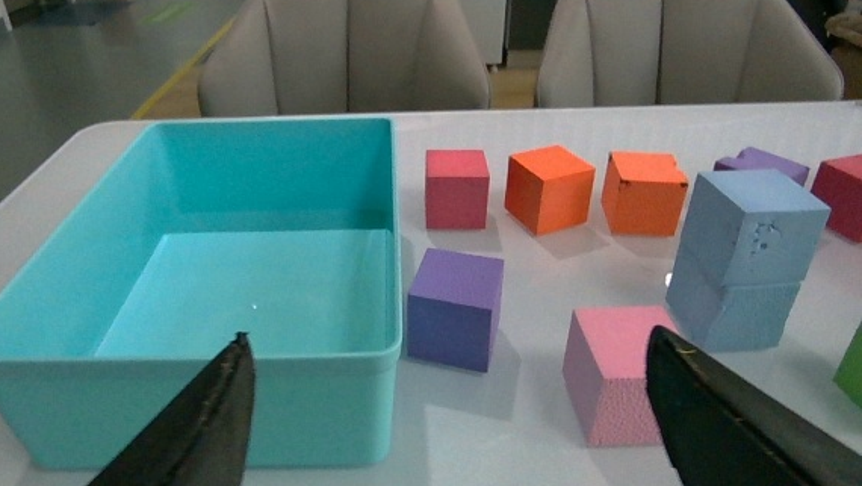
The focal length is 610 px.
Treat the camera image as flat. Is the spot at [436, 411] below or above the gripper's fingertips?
below
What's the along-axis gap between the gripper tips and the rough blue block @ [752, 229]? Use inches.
roughly 9.8 inches
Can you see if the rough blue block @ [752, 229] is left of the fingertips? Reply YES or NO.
NO
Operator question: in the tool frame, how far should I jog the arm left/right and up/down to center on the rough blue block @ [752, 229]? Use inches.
right by 9.2 inches; down by 5.4 inches
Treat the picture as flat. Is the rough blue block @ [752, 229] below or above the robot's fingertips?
above
